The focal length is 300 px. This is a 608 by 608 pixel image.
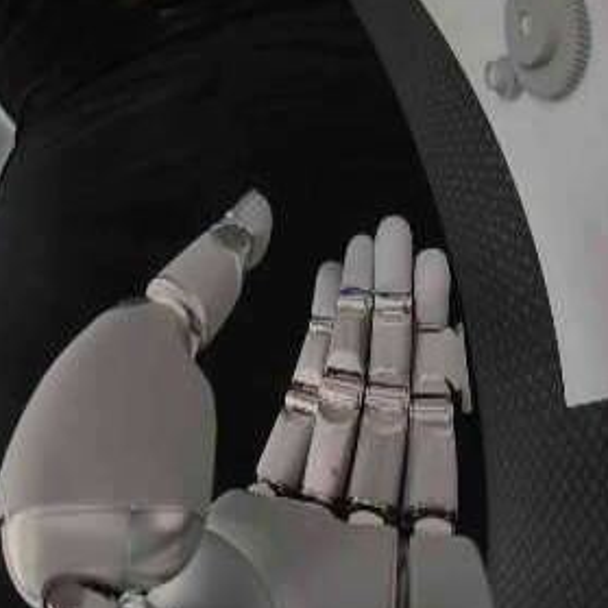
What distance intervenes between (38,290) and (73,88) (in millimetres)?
778

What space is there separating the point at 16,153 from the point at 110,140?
691 millimetres

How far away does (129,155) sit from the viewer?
0.778 m

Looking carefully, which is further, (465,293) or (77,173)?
(77,173)

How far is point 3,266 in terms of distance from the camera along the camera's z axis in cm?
73.9

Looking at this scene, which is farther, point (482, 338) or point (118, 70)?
point (118, 70)

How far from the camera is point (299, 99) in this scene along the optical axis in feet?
2.512

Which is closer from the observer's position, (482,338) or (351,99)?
(482,338)

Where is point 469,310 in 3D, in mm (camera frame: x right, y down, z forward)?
(153, 3, 255)

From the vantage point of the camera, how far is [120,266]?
0.689 meters

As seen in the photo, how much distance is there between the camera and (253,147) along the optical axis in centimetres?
73.9

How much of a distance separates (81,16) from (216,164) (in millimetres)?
920

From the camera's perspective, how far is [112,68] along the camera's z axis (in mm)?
899

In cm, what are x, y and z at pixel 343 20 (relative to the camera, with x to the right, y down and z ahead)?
(16.6, -75.2, 83.6)

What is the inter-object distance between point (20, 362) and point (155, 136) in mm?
732

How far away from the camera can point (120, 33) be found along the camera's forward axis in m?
0.896

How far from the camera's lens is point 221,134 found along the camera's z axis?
2.492 feet

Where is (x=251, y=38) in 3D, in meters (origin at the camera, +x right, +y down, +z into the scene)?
(-0.142, -0.723, 0.848)

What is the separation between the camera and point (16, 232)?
0.770 metres

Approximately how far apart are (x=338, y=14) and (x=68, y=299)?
3.762 ft

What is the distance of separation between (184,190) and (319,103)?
416mm
